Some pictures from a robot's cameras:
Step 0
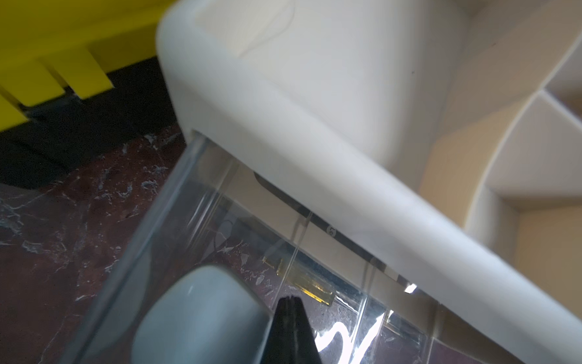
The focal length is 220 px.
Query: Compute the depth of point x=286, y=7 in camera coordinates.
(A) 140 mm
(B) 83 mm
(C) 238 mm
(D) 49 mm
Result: B
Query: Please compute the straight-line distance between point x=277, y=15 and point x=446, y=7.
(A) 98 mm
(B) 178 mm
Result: A
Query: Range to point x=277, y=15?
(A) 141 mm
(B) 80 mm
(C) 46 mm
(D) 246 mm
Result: B
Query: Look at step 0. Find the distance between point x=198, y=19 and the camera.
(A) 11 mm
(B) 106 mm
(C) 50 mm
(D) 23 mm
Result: C
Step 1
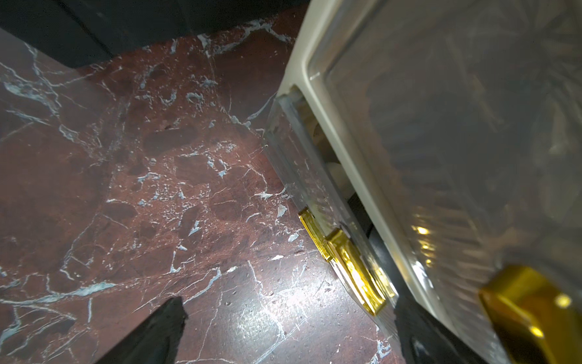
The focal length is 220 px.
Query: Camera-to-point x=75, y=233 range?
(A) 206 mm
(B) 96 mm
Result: A
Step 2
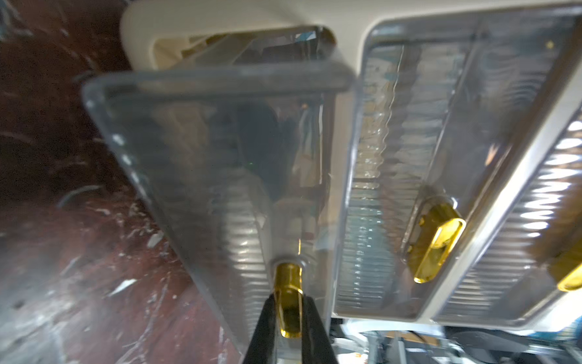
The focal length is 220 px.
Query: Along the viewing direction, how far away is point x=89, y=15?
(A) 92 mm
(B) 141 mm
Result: A
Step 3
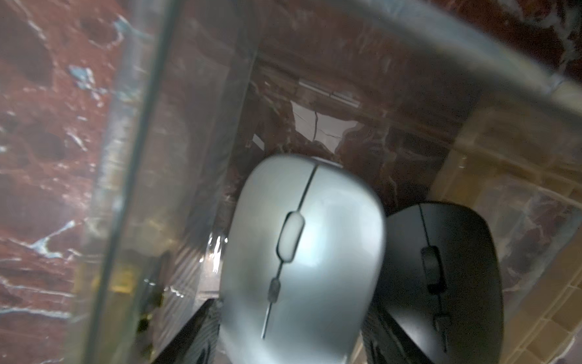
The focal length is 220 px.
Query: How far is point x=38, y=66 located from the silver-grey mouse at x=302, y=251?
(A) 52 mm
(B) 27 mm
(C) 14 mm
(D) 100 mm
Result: D
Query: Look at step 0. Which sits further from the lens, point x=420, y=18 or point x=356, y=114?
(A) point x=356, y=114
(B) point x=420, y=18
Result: B
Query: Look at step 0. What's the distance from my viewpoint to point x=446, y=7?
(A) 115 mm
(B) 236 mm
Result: A
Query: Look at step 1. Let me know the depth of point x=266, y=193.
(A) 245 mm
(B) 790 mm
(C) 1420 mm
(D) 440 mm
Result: A
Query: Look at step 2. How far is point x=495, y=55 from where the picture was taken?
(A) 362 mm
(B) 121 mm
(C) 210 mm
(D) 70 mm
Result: D
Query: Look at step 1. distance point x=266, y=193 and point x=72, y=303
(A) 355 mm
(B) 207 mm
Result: B
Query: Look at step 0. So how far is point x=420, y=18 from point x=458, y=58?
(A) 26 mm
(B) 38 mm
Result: A
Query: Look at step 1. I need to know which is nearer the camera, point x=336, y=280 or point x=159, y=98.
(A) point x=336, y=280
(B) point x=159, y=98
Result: B
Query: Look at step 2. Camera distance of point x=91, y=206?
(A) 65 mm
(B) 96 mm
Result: B
